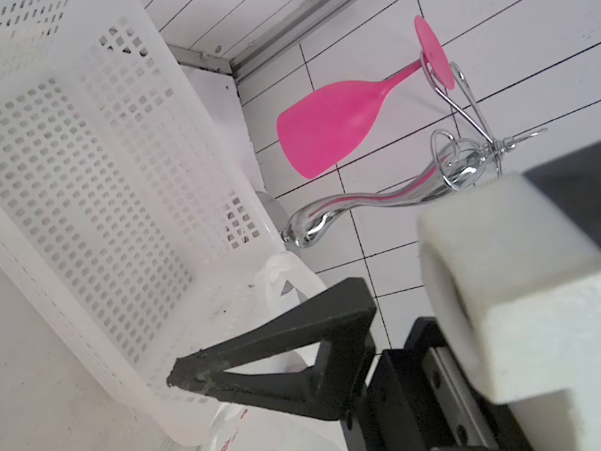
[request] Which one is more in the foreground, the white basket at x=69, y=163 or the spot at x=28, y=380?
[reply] The spot at x=28, y=380, by the look of it.
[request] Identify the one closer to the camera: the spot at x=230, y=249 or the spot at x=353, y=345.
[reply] Closer: the spot at x=353, y=345
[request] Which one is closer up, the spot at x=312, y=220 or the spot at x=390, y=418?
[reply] the spot at x=390, y=418
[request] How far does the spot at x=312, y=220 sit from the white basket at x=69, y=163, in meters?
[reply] About 0.321 m.
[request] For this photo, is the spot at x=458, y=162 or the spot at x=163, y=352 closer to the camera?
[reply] The spot at x=163, y=352 is in front.
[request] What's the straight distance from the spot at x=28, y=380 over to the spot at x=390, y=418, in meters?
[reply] I'd say 0.295 m.
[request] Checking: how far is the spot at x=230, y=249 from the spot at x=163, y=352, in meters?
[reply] Approximately 0.139 m.
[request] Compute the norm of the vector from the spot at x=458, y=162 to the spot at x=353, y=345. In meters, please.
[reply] It comes to 0.406 m.
